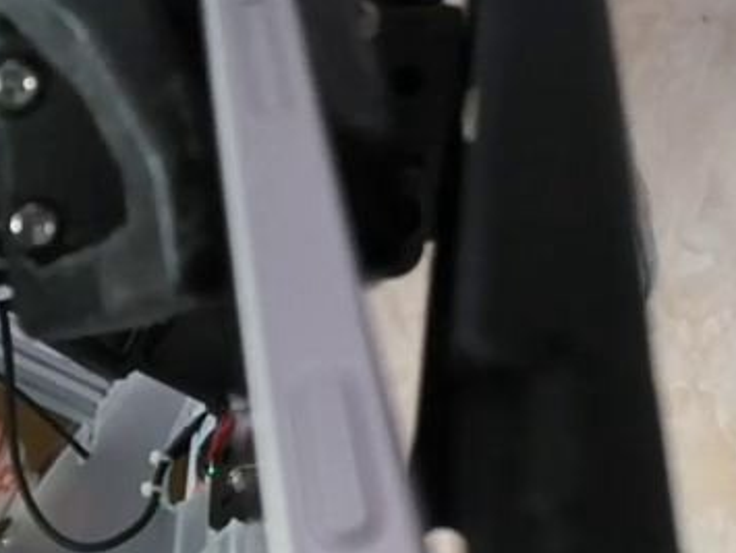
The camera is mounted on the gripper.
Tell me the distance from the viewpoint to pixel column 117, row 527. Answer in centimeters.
67.4 cm
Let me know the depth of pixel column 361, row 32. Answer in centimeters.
11.7 cm
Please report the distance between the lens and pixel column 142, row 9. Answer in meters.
0.117 m
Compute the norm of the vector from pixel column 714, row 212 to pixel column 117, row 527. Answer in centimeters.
47.9 cm
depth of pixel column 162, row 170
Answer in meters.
0.096 m
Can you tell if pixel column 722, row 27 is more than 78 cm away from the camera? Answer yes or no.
no
